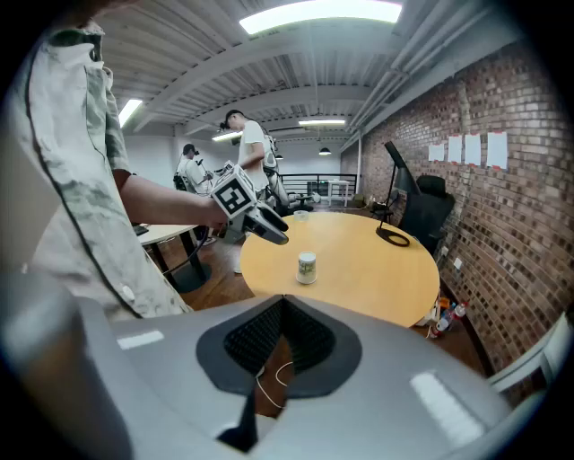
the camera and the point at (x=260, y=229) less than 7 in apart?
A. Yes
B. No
B
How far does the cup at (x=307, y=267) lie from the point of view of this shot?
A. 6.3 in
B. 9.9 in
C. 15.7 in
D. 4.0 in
C
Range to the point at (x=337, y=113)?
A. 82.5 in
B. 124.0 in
B
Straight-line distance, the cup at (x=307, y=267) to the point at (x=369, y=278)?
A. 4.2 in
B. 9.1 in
B
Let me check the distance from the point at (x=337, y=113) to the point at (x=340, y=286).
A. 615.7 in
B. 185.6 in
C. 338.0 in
B
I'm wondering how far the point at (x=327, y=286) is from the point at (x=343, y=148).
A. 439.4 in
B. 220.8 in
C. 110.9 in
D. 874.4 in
B
